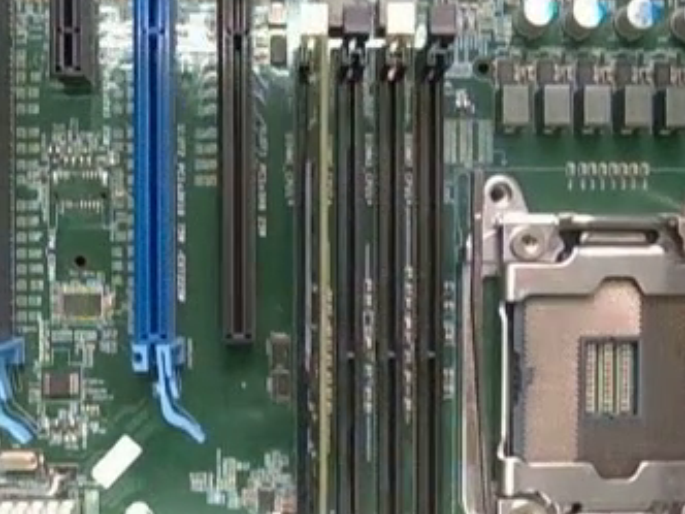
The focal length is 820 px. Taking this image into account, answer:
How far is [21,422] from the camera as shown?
199 millimetres

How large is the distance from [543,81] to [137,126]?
0.103 meters

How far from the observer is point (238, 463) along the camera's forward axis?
20.5 centimetres

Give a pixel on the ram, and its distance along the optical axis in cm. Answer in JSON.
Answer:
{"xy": [324, 263], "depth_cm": 20.6}

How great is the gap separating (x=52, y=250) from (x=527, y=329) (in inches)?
4.79

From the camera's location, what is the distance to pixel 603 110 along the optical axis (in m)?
0.209

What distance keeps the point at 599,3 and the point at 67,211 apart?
143mm

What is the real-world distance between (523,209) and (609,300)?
0.032 m

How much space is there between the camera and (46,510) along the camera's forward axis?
192 millimetres

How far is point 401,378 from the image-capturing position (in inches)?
8.16

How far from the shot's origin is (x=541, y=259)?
0.693 feet

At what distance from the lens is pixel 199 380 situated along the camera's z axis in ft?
0.669

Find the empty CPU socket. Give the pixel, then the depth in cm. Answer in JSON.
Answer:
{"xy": [615, 374], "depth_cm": 21.3}

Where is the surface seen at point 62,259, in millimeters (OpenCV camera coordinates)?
(-71, 1, 200)

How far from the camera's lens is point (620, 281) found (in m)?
0.213

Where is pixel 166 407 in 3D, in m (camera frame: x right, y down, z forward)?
(-0.042, 0.036, 0.188)
